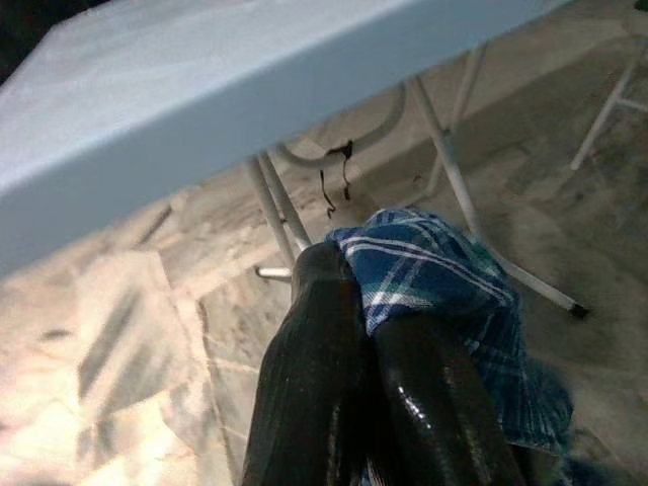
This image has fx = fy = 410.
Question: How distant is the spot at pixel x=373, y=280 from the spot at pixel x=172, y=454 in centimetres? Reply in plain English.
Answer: Straight line: 98.6 centimetres.

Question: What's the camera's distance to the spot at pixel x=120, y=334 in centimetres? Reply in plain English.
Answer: Roughly 116.4 centimetres from the viewpoint.

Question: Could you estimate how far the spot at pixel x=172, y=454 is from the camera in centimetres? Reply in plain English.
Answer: The spot at pixel x=172, y=454 sits about 88.3 centimetres away.

